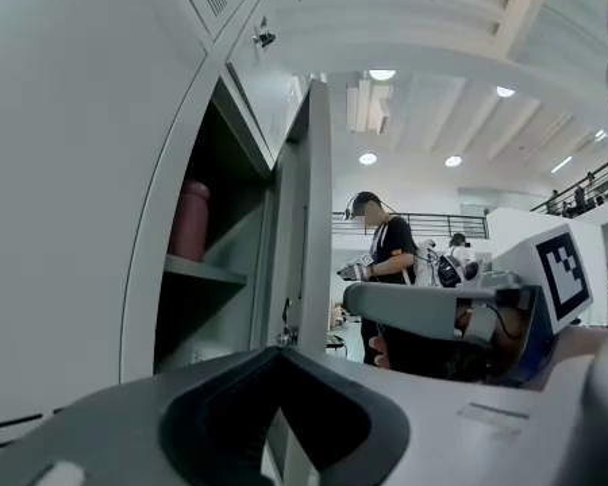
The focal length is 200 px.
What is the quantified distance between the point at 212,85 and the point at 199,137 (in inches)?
4.41

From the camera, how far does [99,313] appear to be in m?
0.08

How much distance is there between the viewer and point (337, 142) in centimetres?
538.2

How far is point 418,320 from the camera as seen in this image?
0.12m

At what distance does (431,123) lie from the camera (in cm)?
447.6

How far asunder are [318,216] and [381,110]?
5.38 metres

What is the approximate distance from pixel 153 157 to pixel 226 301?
14.10 inches

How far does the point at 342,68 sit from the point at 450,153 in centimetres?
602.4

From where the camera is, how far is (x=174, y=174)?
0.480 ft

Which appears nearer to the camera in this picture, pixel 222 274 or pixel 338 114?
pixel 222 274

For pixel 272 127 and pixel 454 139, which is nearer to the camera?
pixel 272 127

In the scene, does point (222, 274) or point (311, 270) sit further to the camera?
point (222, 274)

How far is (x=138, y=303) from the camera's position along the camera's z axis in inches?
4.33

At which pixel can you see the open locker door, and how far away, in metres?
[315, 219], 0.171 metres

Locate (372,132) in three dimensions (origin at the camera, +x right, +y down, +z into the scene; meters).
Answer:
(1.840, -2.906, 4.991)

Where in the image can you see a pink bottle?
[192, 219]

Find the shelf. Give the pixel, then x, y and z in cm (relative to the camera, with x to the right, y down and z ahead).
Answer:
[201,270], at (-13.9, 3.8, 25.7)

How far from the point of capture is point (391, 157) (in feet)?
19.37

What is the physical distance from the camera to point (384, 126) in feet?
14.77

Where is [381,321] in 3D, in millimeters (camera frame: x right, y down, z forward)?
(52, 52, 127)
